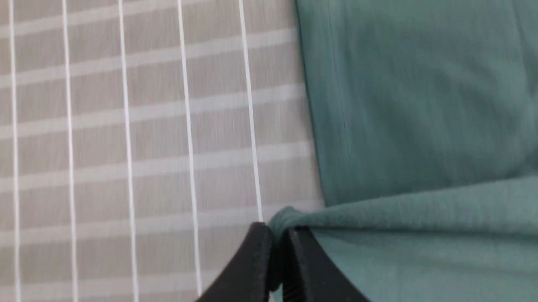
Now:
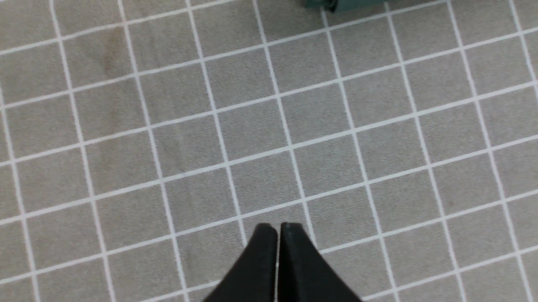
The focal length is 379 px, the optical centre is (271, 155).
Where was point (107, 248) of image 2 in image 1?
out of view
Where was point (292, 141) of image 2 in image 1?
out of view
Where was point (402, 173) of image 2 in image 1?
out of view
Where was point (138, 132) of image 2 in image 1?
out of view
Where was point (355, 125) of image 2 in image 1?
out of view
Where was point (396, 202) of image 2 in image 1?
out of view
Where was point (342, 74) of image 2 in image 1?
out of view
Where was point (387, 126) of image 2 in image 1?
out of view
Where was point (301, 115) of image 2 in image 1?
out of view
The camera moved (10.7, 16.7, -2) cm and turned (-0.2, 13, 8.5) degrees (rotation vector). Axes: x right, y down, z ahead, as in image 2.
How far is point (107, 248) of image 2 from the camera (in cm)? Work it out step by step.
Match in image 1: out of view, so can't triangulate
Depth: about 26.5 cm
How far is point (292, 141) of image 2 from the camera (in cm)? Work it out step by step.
Match in image 1: out of view, so can't triangulate
Depth: about 27.8 cm
